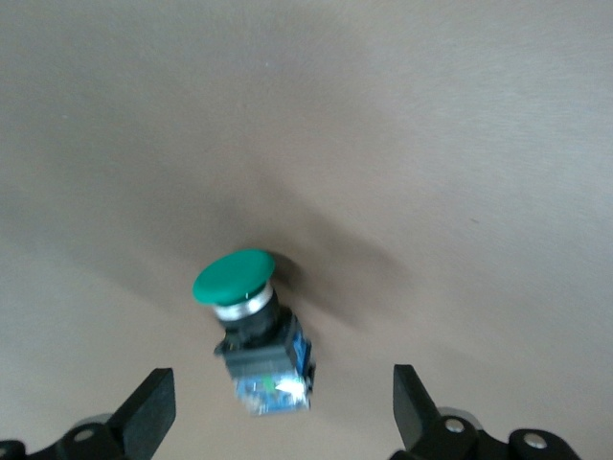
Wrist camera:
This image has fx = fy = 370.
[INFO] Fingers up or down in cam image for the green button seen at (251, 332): Up.
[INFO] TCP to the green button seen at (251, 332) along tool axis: 1.1 centimeters.
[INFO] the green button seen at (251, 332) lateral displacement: 1.7 centimeters to the left.
